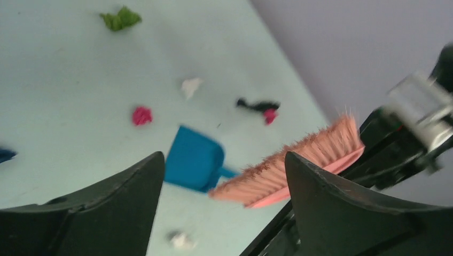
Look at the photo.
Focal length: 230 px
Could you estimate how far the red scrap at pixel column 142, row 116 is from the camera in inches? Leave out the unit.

17.7

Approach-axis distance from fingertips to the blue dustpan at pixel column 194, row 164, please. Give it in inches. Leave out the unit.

6.6

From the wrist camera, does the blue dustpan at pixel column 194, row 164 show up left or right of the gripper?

left

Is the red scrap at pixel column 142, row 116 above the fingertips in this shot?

yes

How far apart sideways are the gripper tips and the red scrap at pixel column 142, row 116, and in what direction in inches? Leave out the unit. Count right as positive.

-6.5

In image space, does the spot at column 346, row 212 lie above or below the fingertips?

below

